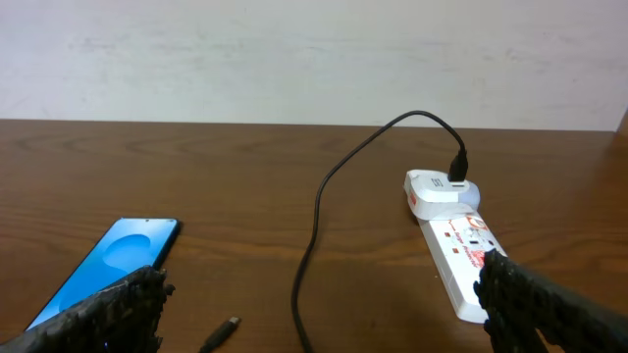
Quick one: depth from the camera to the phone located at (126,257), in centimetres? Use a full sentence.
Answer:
The camera is separated from the phone located at (126,257) by 31.1 cm.
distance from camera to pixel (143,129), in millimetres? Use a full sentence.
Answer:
Pixel (143,129) sits 594 mm from the camera.
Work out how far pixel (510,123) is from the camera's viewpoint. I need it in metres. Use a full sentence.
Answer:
Measured from the camera, pixel (510,123) is 0.591 m away.
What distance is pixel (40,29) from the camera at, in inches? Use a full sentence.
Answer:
Pixel (40,29) has a depth from the camera of 21.3 in.
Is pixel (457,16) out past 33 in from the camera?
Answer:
no
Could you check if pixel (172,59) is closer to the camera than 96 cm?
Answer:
yes
